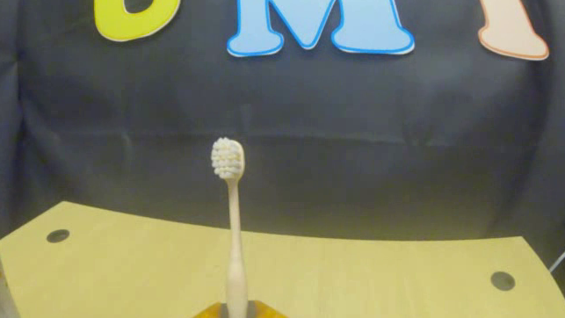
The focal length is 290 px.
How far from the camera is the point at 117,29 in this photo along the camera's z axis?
0.555 metres

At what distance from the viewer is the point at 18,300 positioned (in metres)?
0.235

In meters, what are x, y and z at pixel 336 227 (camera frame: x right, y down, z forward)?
(0.114, 0.158, 0.563)

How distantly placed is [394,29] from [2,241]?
0.939 m

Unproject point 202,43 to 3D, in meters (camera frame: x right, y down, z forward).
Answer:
(-0.157, -0.277, 0.532)

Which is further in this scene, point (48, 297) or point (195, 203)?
point (195, 203)

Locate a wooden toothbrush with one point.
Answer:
(234, 246)

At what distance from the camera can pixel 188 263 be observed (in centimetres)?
41.2

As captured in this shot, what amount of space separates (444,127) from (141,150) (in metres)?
0.669

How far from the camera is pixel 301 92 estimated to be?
514 mm

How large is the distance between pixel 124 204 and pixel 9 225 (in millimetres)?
500

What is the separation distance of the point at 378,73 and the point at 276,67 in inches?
7.45

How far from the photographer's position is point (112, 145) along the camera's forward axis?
0.651 metres

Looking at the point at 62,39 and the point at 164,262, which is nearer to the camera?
the point at 164,262

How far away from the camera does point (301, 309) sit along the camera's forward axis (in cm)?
32.5

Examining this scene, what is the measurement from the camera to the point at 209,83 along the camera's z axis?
1.815 feet

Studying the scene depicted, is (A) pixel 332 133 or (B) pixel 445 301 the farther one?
(A) pixel 332 133

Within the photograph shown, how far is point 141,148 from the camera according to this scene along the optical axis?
2.088 ft
